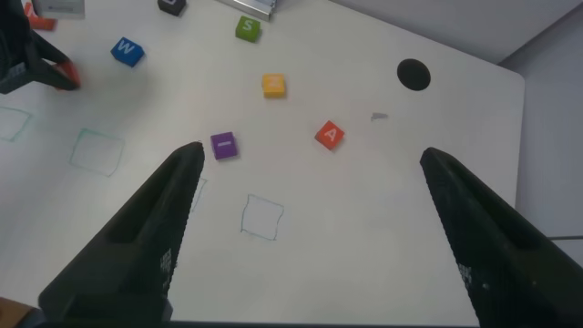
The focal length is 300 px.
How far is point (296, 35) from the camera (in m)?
0.468
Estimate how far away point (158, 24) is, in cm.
43.8
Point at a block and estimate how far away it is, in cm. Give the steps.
Location: (330, 135)
Opposite edges: (321, 128), (339, 143)
Size in pixels = √((339 − 321)² + (143 − 128)²) = 23 px
Real size ≈ 3.3 cm
Distance = focal length × real size / size in pixels = 300 × 3.3 / 23 = 43.0 cm
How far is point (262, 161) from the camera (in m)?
0.409
